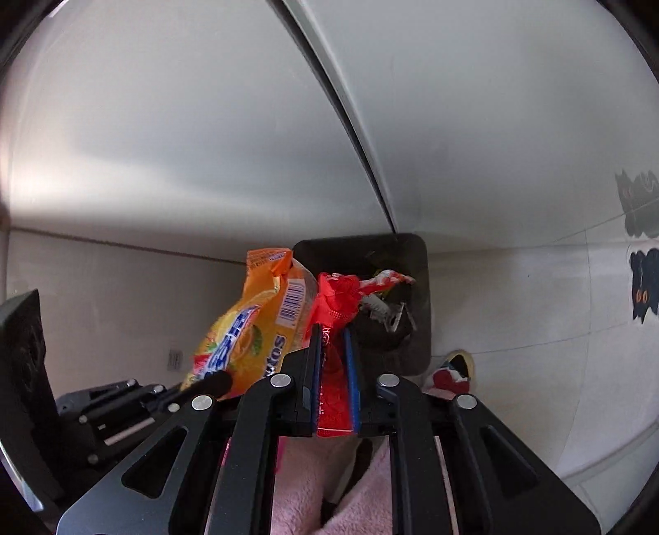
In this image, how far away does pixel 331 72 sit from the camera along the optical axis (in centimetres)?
7.4

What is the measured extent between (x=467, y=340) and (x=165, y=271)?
28.31 inches

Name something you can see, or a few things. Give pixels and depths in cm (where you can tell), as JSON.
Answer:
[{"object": "bin", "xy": [416, 288]}, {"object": "slipper", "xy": [451, 373], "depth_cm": 55.5}, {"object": "red wrapper", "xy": [336, 296], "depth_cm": 11.8}]

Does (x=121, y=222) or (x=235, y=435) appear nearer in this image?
(x=235, y=435)

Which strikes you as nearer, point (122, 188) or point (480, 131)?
point (480, 131)

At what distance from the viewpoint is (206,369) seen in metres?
0.15

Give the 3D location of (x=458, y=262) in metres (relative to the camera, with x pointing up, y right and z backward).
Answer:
(0.021, 0.345, -0.610)

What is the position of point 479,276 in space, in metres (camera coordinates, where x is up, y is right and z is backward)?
(-0.017, 0.403, -0.590)

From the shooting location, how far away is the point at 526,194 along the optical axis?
18.6 centimetres

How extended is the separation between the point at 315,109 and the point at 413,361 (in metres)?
0.33

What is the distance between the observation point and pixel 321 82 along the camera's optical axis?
8.0 cm

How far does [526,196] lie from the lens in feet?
0.62

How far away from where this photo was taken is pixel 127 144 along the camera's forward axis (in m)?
0.09

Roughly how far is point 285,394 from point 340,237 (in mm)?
319

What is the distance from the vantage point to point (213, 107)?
0.281ft

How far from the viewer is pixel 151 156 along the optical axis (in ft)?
0.36

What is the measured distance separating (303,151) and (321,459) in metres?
0.47
